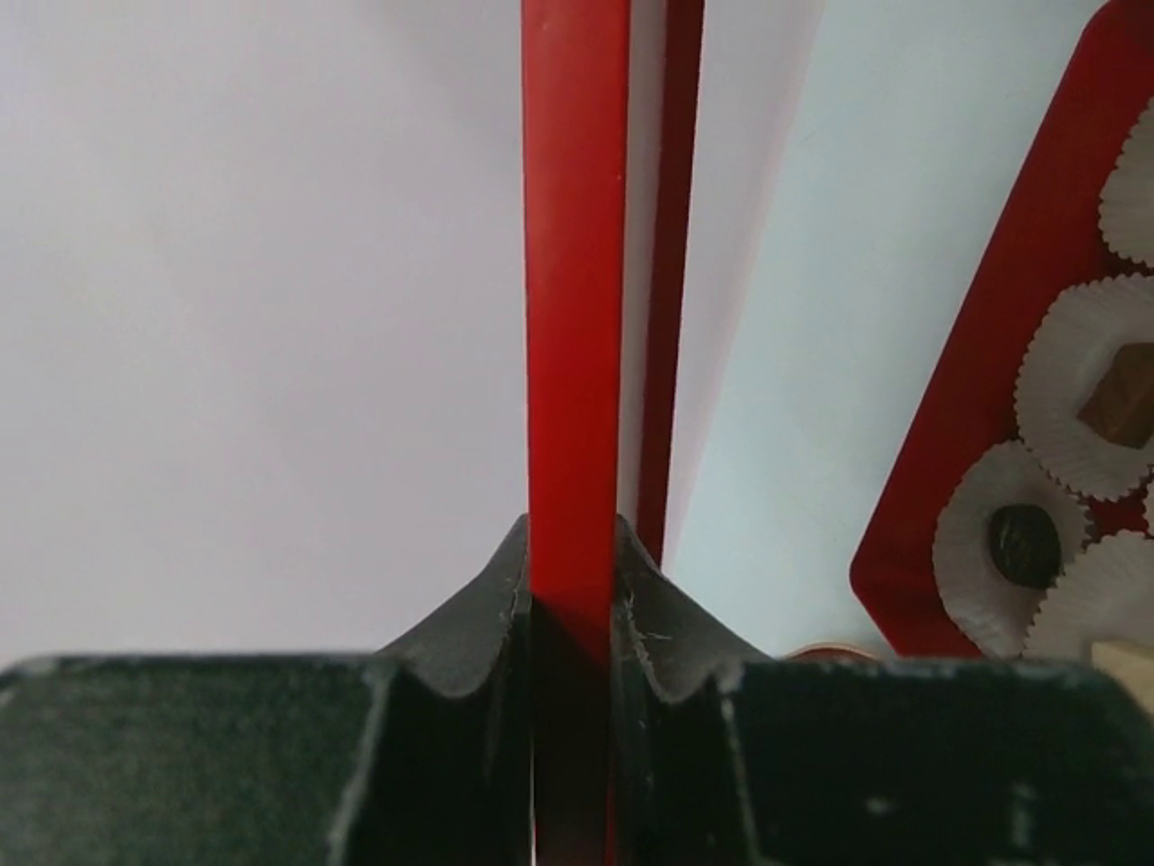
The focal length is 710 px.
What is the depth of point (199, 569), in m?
0.71
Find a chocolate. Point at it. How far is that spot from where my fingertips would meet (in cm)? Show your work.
Where the fingertips would meet: pixel (574, 522), depth ≈ 14.9 cm
Chocolate: pixel (1120, 406), depth ≈ 25.9 cm
Ahead = object depth − fingertip depth = 25.9 − 14.9 = 11.0 cm
Right of the fingertips ≈ 20.2 cm
Down from the fingertips ≈ -2.9 cm
Straight-line distance = √(ahead² + right² + down²) = √(11.0² + 20.2² + (-2.9)²) = 23.2 cm
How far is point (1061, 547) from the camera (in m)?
0.29
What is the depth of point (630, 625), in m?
0.09
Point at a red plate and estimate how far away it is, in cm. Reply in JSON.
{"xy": [1048, 248], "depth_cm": 27.3}
